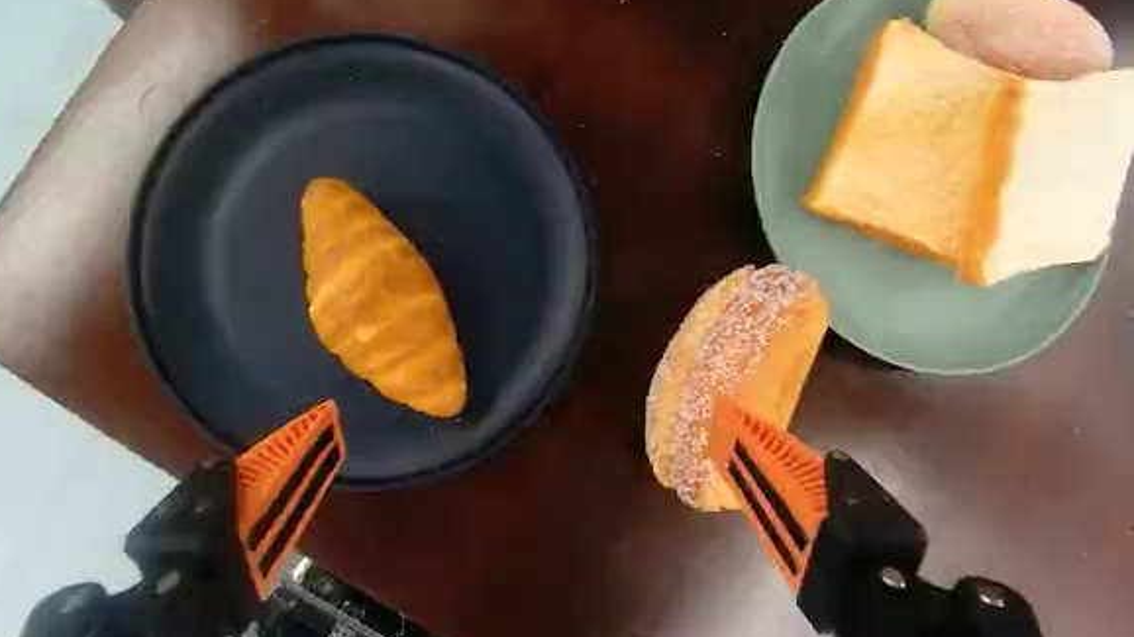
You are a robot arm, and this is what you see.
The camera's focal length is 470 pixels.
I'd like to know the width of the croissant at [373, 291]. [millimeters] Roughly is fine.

Close to 66 millimeters.

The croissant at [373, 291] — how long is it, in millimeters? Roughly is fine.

Roughly 120 millimeters at its longest.

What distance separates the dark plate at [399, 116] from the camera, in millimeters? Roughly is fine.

It's about 278 millimeters away.

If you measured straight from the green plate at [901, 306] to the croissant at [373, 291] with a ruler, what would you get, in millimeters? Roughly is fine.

Just about 319 millimeters.

